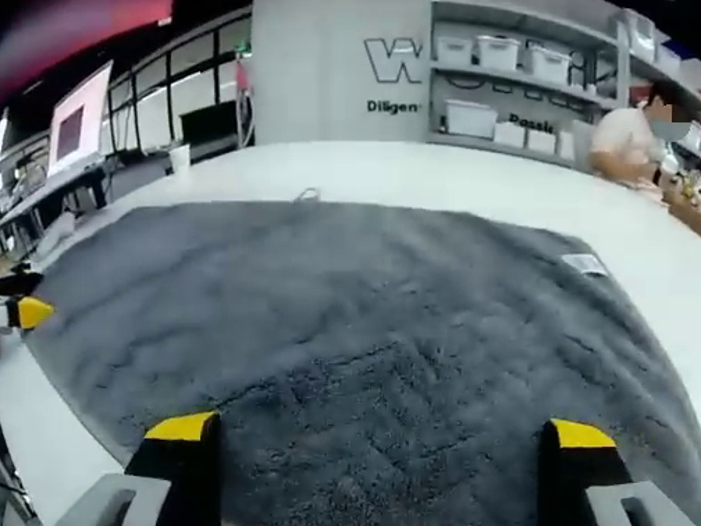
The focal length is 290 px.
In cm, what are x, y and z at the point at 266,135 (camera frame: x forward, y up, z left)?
(279.7, 133.5, 89.0)

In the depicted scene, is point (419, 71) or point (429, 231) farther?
point (419, 71)

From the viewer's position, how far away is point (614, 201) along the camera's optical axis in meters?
0.495

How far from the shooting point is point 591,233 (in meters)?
0.301

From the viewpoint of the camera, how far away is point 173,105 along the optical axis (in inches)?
139.66

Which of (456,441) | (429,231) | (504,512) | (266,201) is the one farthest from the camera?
(266,201)

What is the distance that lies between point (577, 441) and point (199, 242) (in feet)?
1.092

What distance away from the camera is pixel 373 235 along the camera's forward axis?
27.2cm

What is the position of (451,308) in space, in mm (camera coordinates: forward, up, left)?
(176, -28, -63)

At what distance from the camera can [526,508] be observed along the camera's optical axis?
0.216 feet

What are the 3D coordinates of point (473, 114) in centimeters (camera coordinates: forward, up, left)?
(193.9, 117.3, -92.0)

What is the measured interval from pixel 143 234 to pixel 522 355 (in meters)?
0.430

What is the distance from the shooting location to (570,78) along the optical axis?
172.7 centimetres

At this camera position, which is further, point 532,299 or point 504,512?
point 532,299

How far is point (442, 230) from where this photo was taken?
11.13 inches

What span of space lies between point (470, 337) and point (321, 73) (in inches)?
117.10

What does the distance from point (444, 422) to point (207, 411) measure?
109 mm

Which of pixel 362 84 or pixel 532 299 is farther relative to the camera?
pixel 362 84

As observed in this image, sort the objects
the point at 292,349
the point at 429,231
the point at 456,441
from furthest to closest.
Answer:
the point at 429,231
the point at 292,349
the point at 456,441

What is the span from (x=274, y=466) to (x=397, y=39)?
117.35 inches

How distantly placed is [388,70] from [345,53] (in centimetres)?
45.0

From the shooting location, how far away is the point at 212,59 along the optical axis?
3.096 m

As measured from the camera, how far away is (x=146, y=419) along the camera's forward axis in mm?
107
